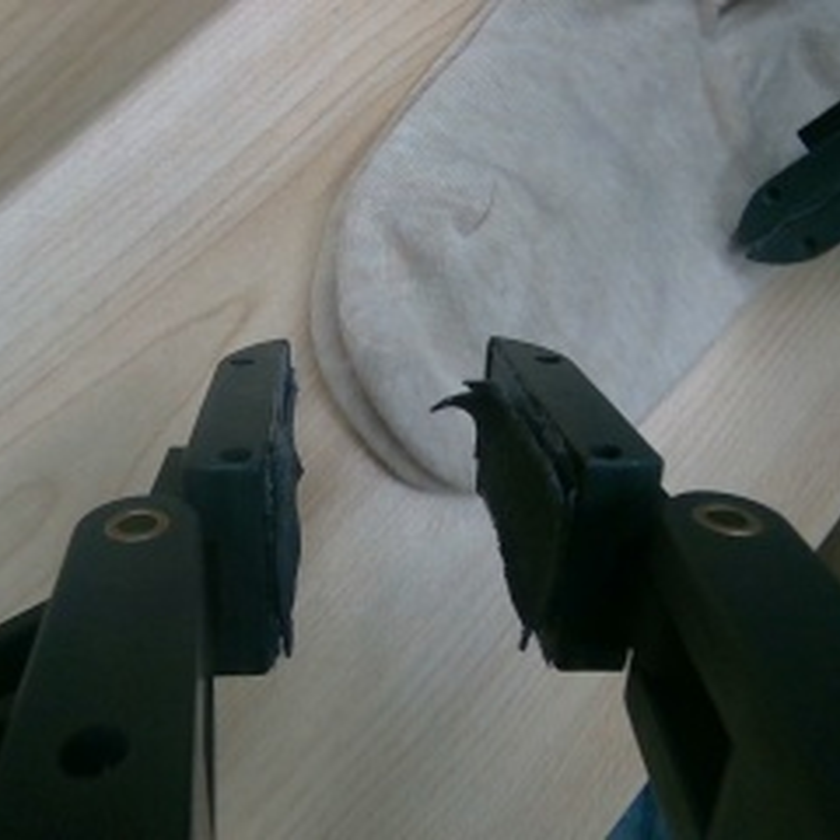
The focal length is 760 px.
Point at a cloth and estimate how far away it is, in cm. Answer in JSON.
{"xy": [533, 218], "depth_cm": 15.8}
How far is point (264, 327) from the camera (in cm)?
14.5
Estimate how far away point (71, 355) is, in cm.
13.7
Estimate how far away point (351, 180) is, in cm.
15.1
